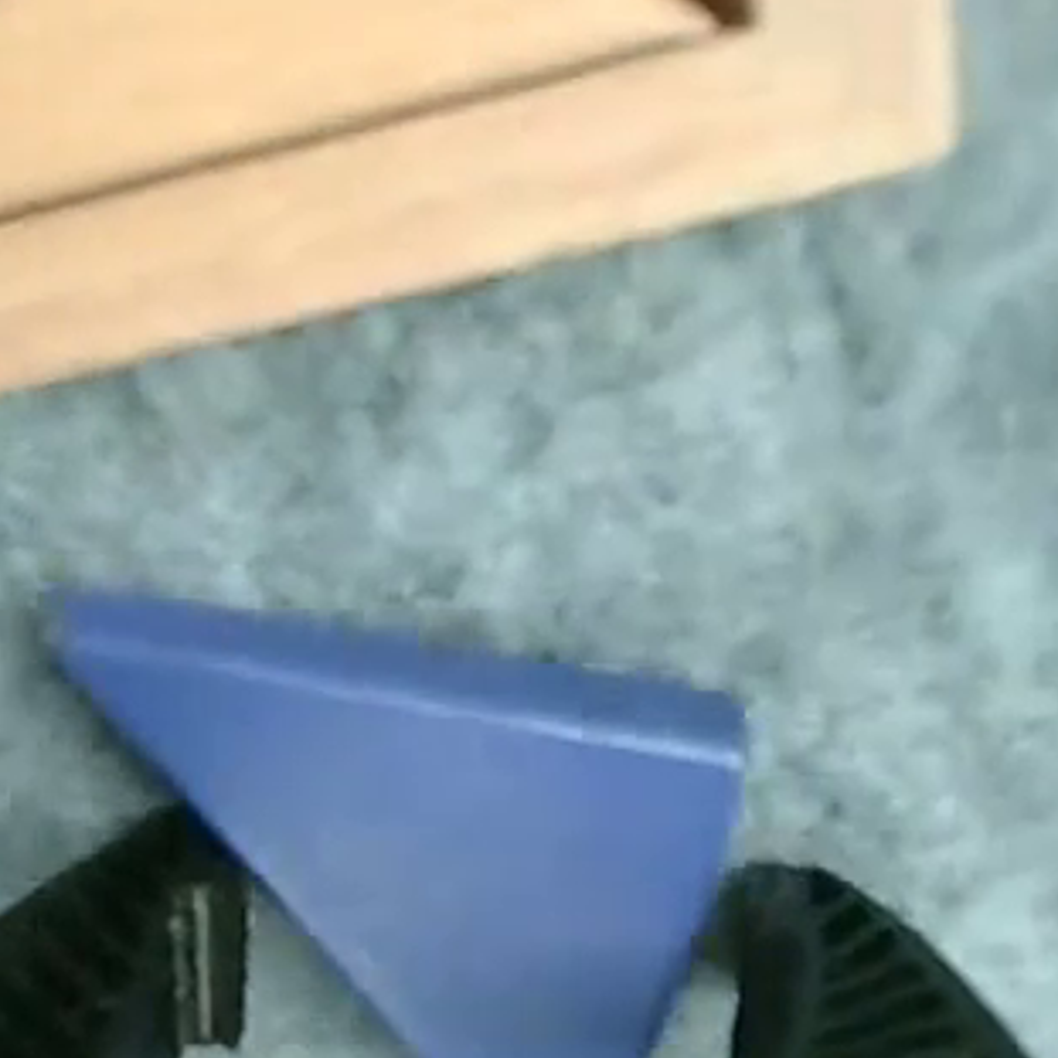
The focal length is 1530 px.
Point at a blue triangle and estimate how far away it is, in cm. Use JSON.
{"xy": [494, 835], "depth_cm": 9.6}
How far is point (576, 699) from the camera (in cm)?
9.4
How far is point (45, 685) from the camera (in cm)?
10.2
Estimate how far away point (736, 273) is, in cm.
8.9
